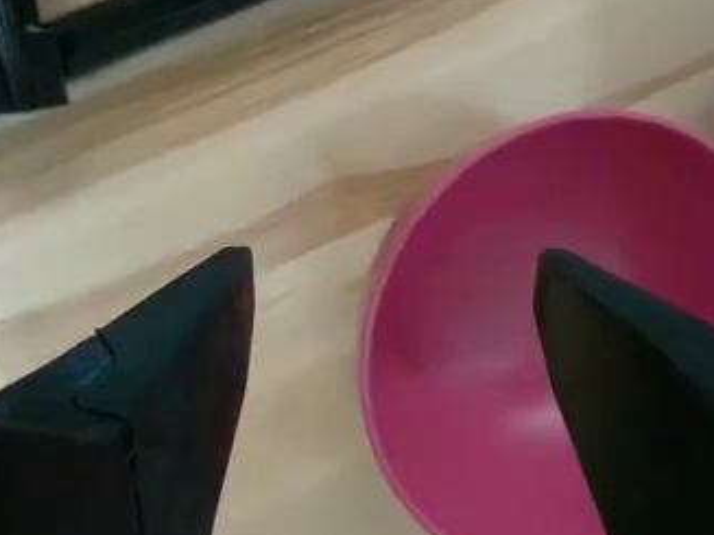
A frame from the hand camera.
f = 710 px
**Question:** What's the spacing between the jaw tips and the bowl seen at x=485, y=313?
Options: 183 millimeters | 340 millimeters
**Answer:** 183 millimeters

